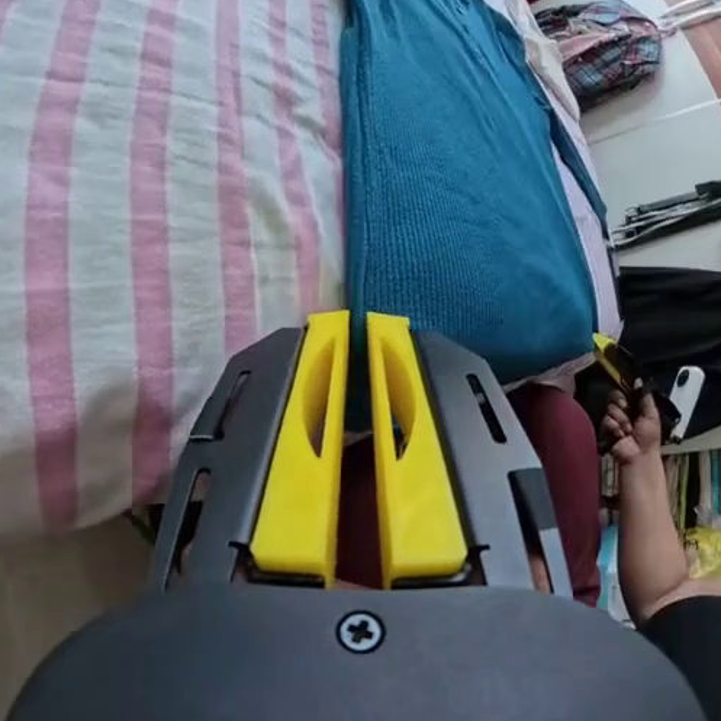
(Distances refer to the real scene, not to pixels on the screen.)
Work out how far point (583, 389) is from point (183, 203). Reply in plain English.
The distance of point (583, 389) from point (183, 203) is about 87.7 inches.
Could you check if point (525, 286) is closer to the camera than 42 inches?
Yes.
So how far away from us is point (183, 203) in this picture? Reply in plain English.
In this image, the depth of point (183, 203) is roughly 6.8 inches.
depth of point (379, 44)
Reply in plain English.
The distance between the camera and point (379, 44) comes out to 12.0 inches.
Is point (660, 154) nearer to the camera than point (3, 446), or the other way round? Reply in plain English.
Of point (3, 446) and point (660, 154), nearest the camera position is point (3, 446).
